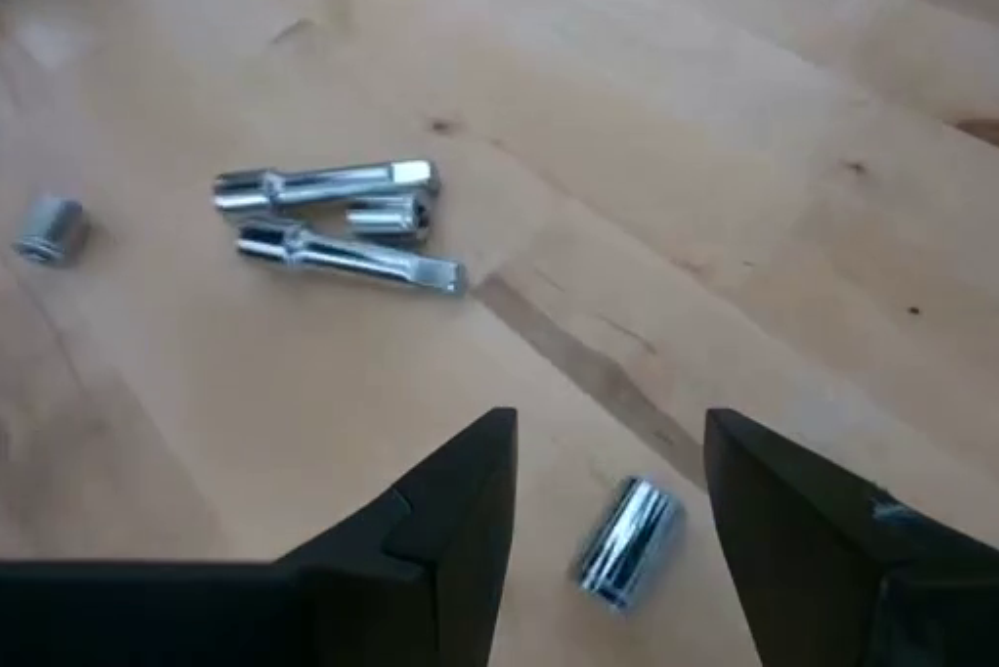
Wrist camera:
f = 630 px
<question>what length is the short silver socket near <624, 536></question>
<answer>roughly 26 millimeters</answer>
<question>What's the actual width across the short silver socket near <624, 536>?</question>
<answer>roughly 16 millimeters</answer>
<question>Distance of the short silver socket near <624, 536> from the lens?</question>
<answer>roughly 134 millimeters</answer>
